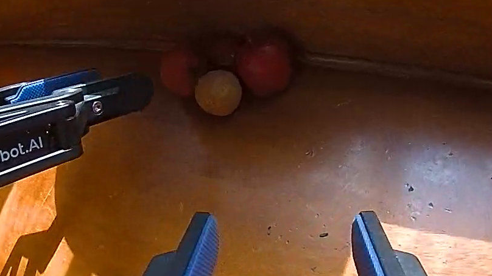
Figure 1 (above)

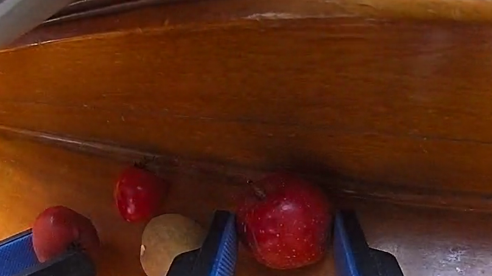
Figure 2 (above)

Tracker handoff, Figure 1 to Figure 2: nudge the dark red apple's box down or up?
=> down
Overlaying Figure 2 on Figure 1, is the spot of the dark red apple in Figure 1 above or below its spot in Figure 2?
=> above
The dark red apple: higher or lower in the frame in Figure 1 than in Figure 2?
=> higher
